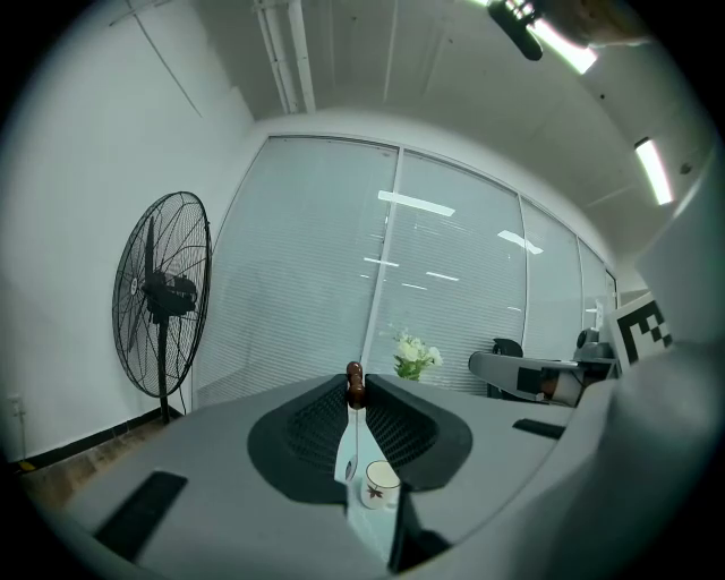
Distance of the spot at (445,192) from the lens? 1021 millimeters
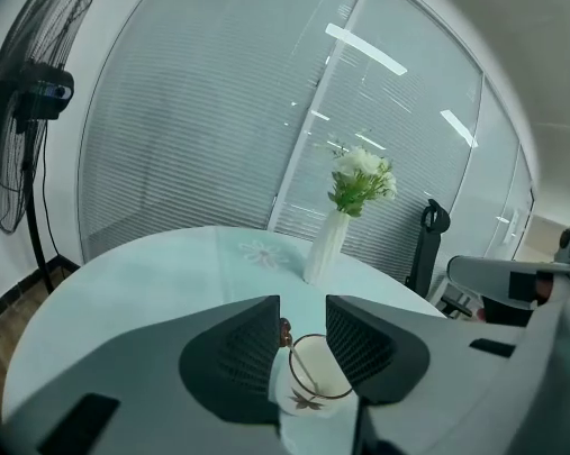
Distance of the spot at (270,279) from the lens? 416 millimeters
